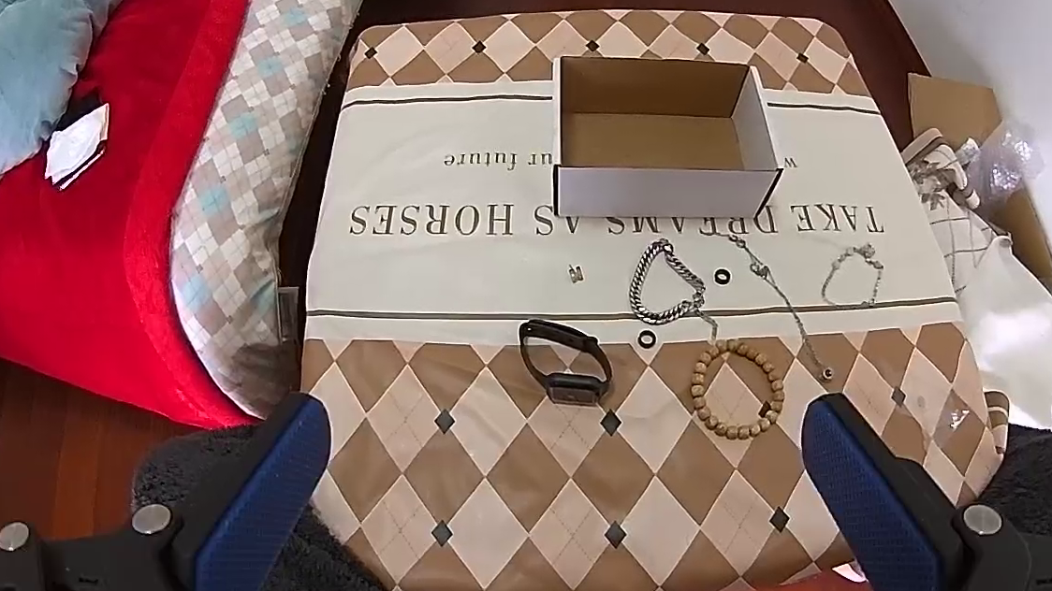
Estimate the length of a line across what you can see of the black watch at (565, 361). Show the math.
Actual span ≈ 5.7 cm
Endpoints: (564, 403), (567, 326)
Apparent span = √((567 − 564)² + (403 − 326)²) = 77 px
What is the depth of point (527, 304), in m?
0.447
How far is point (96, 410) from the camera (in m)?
0.794
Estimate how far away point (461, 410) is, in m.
0.403
